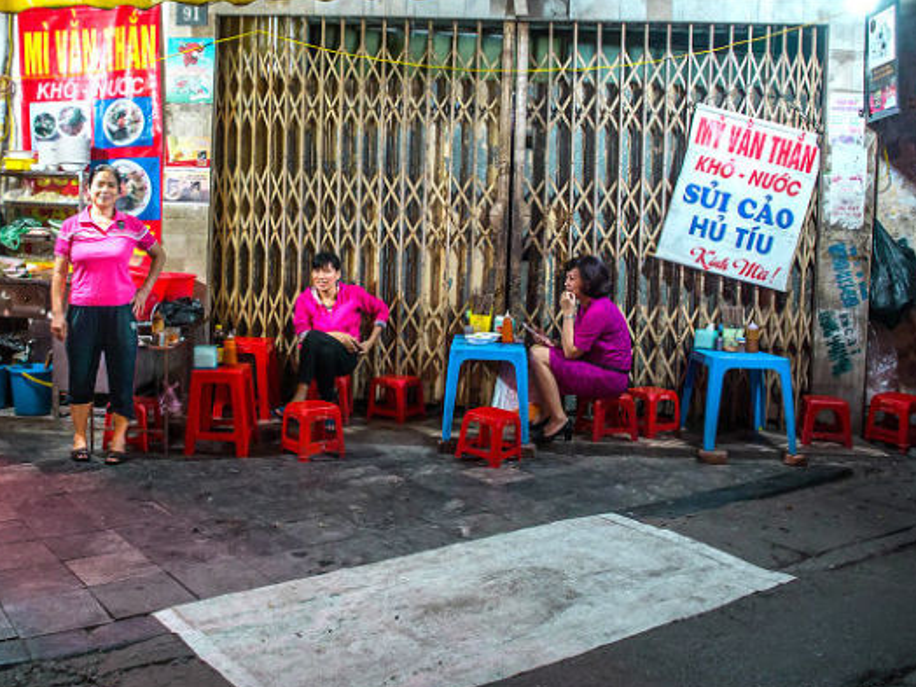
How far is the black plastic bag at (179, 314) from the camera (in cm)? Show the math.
Edges: (157, 315), (203, 306)
Physical size ≈ 34.2 cm
Size in pixels = √((203 − 157)² + (315 − 306)²) = 47 px
Focal length ≈ 930 px
Depth = focal length × physical size / size in pixels = 930 × 34.2 / 47 = 676.7 cm
